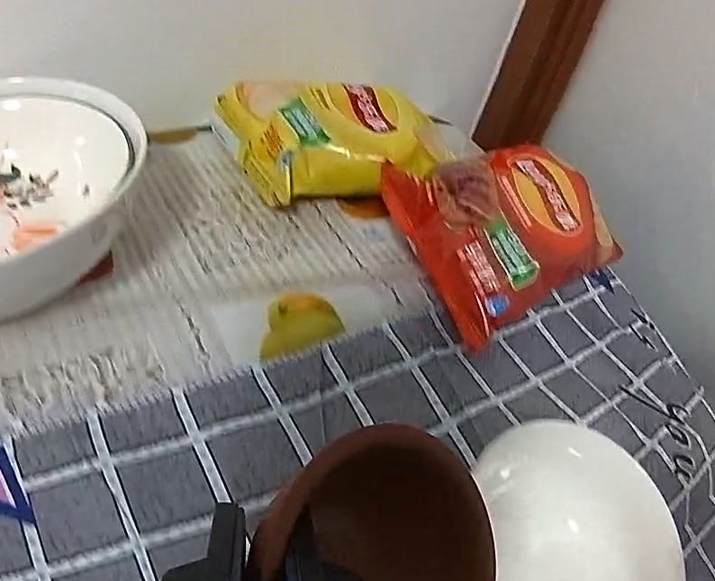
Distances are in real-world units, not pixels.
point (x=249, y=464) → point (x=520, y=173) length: 26.9 centimeters.
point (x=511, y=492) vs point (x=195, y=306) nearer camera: Point (x=511, y=492).
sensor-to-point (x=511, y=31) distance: 55.7 centimeters.
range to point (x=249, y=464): 23.3 centimeters.
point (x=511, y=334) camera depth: 35.6 centimeters.
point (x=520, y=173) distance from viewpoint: 37.4 centimeters.
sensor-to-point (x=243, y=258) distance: 33.0 centimeters.
